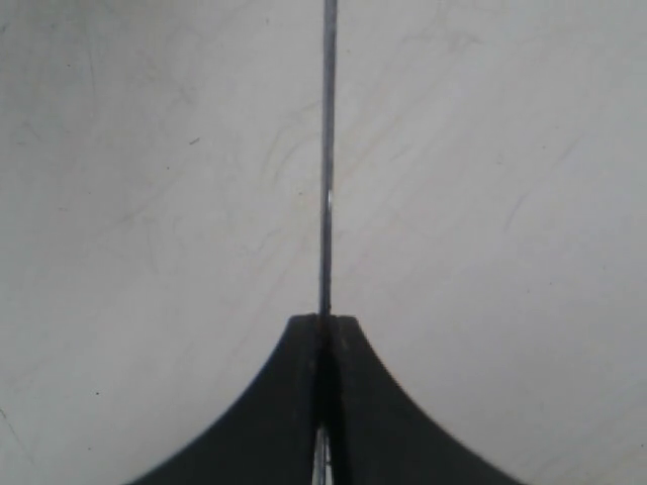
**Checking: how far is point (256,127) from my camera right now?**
181 mm

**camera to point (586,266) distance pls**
170 mm

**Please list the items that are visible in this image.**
A thin grey rod, a dark gripper, a pale surface

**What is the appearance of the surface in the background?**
It is a plain, whitish surface with faint scuffs and small dark marks.

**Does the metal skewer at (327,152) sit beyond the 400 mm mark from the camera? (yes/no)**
No

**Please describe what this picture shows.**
A thin, straight grey rod extends upward from between dark gripper fingers, against a pale, scuffed surface.

